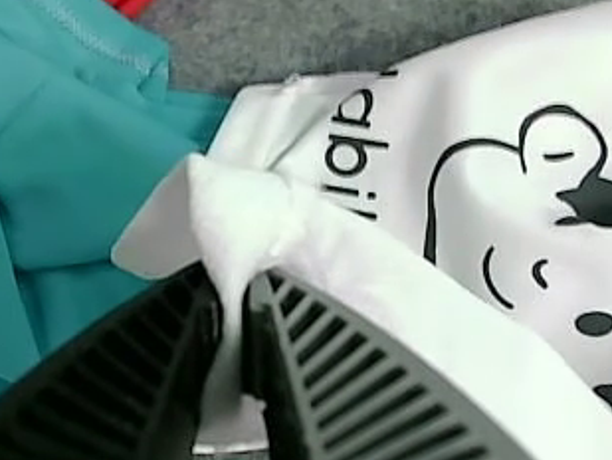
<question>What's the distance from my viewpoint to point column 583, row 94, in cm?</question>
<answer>Its depth is about 28.0 cm.</answer>
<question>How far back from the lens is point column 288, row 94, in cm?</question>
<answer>Roughly 28.8 cm from the viewpoint.</answer>
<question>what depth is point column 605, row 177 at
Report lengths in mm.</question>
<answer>It's roughly 278 mm from the lens.</answer>
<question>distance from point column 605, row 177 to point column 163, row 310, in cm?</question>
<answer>Roughly 19.4 cm in a straight line.</answer>
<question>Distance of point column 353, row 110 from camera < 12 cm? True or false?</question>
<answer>false</answer>
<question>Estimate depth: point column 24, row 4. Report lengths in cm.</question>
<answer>The camera is 28.3 cm from point column 24, row 4.</answer>
